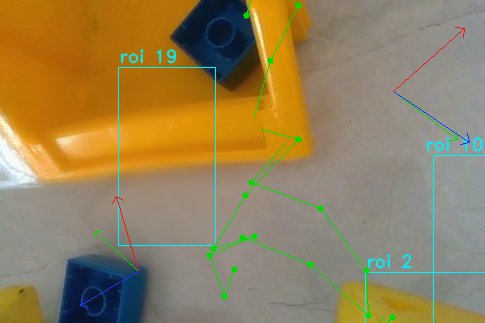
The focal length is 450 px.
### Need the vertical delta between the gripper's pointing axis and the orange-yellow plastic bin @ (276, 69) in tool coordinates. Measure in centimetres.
3.1 cm up.

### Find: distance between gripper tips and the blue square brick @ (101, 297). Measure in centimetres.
12.5 cm.

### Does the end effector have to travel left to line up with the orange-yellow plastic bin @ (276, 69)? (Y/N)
N.

